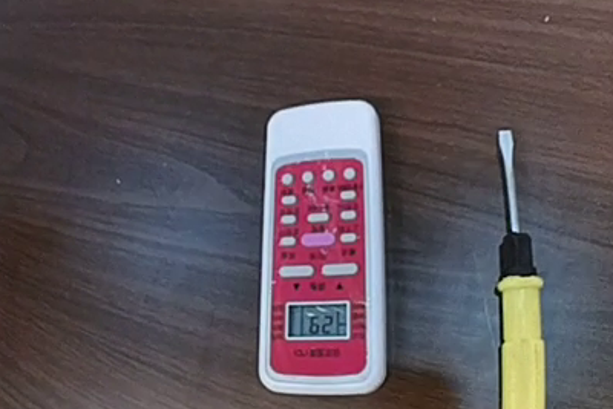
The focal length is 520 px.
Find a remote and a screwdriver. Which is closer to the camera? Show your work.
Remote: pixel (322, 279), depth ≈ 21.7 cm
Screwdriver: pixel (520, 284), depth ≈ 19.1 cm
Depths: 19.1 < 21.7
Answer: screwdriver
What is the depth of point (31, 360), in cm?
27.0
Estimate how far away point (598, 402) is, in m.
0.179
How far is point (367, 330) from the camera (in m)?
0.204
